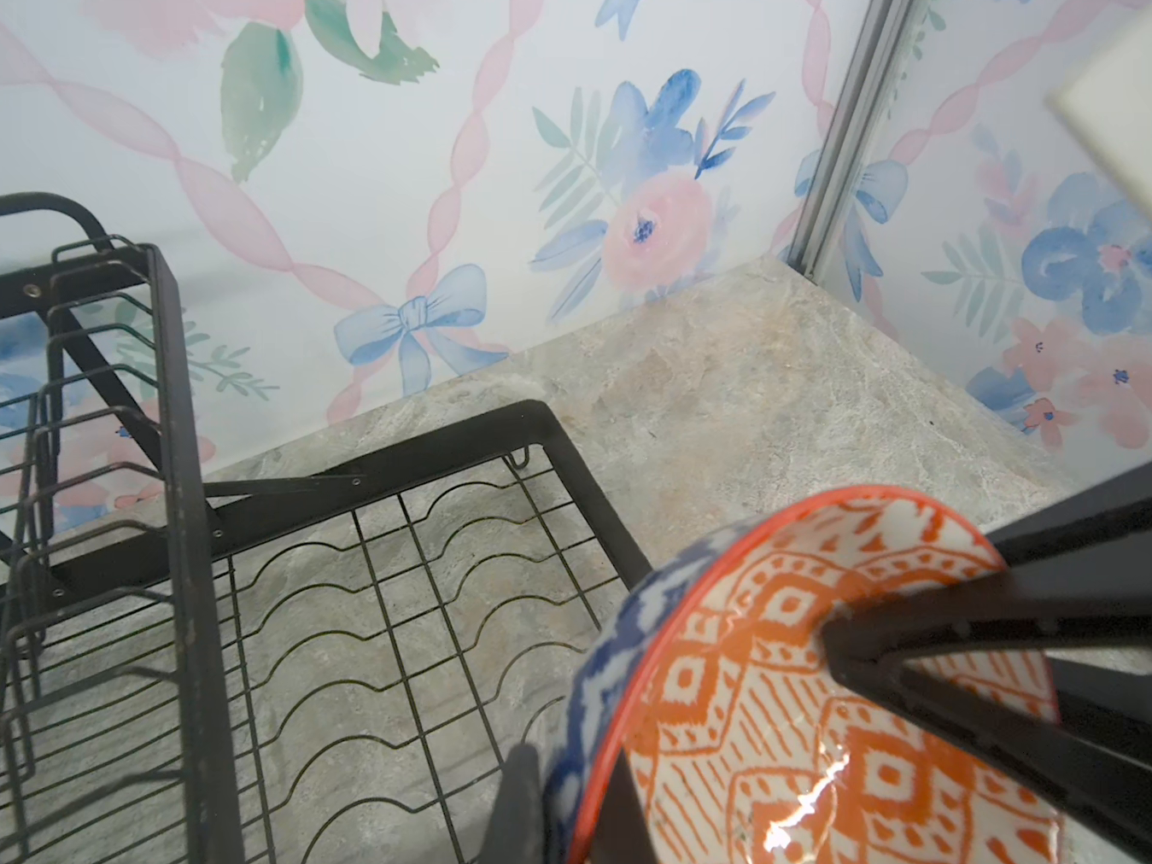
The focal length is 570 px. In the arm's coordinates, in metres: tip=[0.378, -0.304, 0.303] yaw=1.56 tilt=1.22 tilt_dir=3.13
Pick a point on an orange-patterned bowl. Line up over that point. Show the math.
Orange-patterned bowl: pixel (829, 829)
Spot straight below the gripper: (558, 777)
Gap right in the image ≈ 0.066 m
Gap up in the image ≈ 0.004 m
Image right, in the arm's axes = (cos(yaw), sin(yaw)) = (cos(1.56), sin(1.56)) = (0.011, 1.000)
Image up, in the arm's axes = (-sin(yaw), cos(yaw)) = (-1.000, 0.011)
Move = gap right · image right + gap up · image up = 0.066 · (0.011, 1.000) + 0.004 · (-1.000, 0.011) = (-0.003, 0.066) m
Goal = tip + move = (0.378, -0.304) + (-0.003, 0.066) = (0.375, -0.238) m
Distance to move = √((-0.003)² + 0.066²) = 0.066 m
Lined up before the move (within 0.02 m)? 0.066 ≥ 0.02, so no
